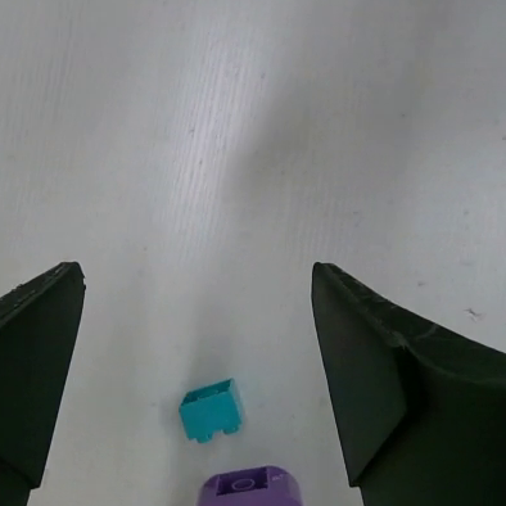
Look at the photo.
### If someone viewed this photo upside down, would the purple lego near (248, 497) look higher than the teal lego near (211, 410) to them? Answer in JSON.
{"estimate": "yes"}

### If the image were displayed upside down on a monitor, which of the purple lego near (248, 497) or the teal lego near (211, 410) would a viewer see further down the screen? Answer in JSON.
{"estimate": "the teal lego"}

